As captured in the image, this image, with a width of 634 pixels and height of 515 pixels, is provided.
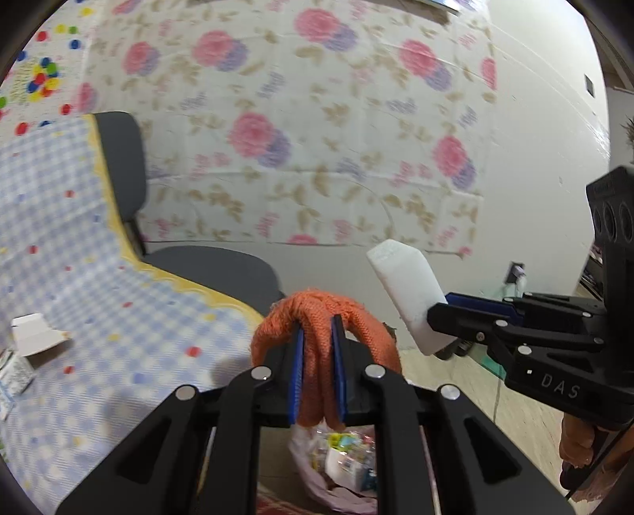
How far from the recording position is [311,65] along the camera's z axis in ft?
1.377

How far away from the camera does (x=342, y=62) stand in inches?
16.38

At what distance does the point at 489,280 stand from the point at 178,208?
1031 millimetres

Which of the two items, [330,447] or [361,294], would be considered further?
[361,294]

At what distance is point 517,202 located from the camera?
1.909 ft

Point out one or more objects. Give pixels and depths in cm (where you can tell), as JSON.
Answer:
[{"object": "trash bag", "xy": [341, 468], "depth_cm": 36.6}, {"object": "blue checked cloth", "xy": [79, 285]}, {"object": "orange knitted glove", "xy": [313, 317], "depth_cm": 11.3}, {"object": "foam block", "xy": [408, 293], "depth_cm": 13.9}, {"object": "chair", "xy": [119, 166], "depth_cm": 36.2}]

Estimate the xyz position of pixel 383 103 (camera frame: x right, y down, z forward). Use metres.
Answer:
(0.159, -0.386, 0.468)

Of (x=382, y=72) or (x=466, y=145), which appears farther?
(x=466, y=145)

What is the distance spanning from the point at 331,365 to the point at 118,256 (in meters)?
0.510

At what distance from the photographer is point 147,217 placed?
1.898ft

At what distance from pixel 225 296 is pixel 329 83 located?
50.3 centimetres

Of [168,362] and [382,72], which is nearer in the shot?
[168,362]

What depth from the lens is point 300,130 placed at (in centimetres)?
50.0

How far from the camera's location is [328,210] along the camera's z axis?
59.7cm

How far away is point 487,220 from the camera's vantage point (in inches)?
24.18

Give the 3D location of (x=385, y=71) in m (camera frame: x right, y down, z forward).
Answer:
(0.163, -0.466, 0.424)

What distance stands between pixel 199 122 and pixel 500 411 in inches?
50.24

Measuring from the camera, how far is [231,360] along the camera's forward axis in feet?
0.795
